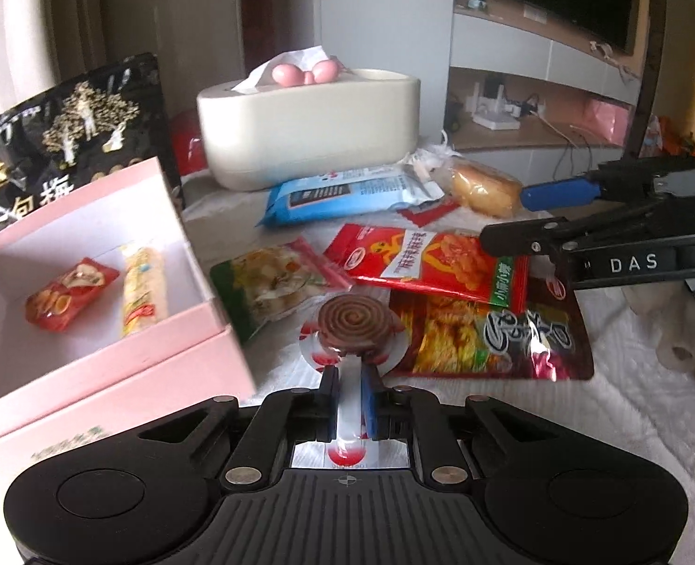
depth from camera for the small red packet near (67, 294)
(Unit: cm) 19.5 centimetres.
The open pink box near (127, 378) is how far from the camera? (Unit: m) 0.115 metres.
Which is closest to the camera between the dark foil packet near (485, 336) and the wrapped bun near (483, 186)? The dark foil packet.
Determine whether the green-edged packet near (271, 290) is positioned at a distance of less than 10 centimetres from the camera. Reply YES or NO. NO.
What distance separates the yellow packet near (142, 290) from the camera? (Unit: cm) 18.9 centimetres.
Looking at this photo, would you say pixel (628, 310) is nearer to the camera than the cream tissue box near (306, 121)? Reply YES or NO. YES.
